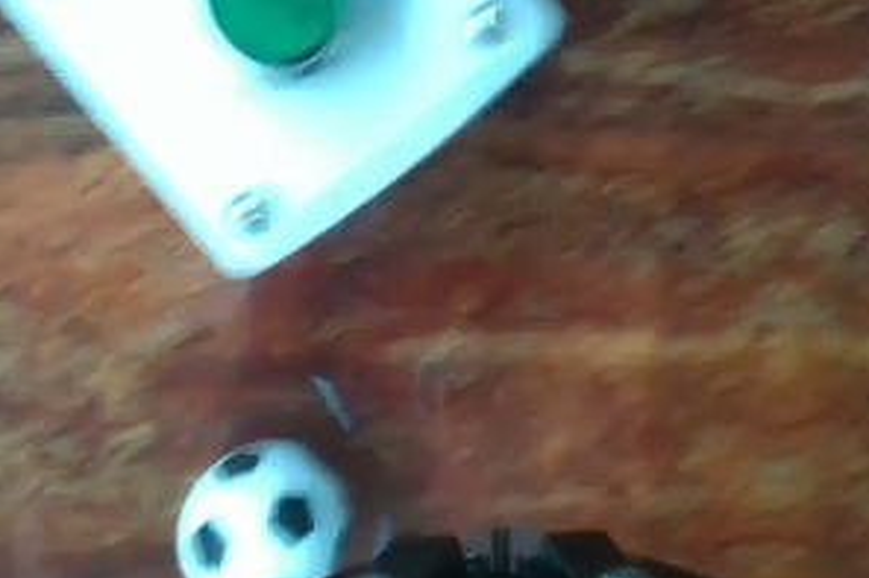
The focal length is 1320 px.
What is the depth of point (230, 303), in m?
0.304
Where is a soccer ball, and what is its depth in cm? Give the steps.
Location: (262, 523)
Endpoints: (177, 552), (342, 490)
Span in pixels = √((342 − 177)² + (552 − 490)²) = 176 px
Physical span ≈ 3.7 cm
Depth = focal length × physical span / span in pixels = 1320 × 3.7 / 176 = 27.8 cm
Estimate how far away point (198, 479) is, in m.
0.308
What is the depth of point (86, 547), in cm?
30.7
